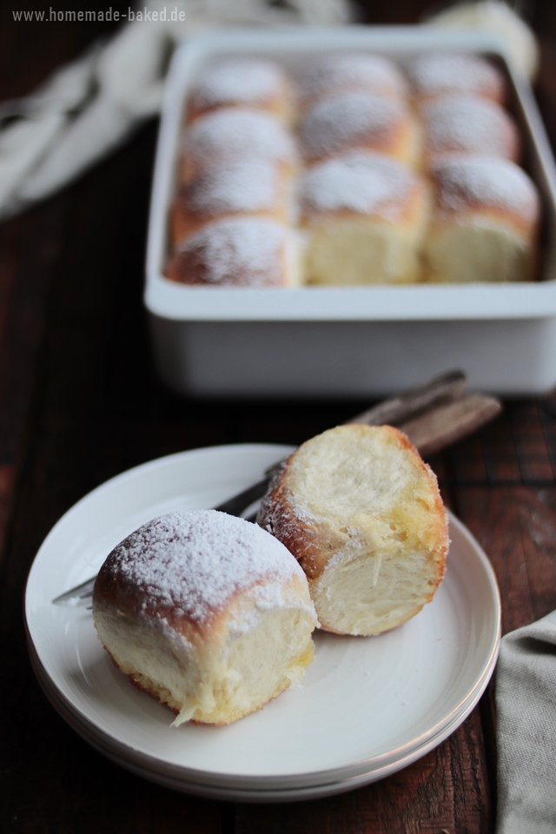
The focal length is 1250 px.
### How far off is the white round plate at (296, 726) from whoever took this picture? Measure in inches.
17.6 inches

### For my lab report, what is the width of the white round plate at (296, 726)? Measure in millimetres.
168 millimetres

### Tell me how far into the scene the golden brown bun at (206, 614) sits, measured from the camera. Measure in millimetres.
422 millimetres

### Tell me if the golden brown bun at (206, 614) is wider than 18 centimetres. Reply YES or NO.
NO

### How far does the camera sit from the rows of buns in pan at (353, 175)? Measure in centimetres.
67.4 centimetres

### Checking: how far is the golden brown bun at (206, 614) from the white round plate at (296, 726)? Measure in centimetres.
6.0 centimetres

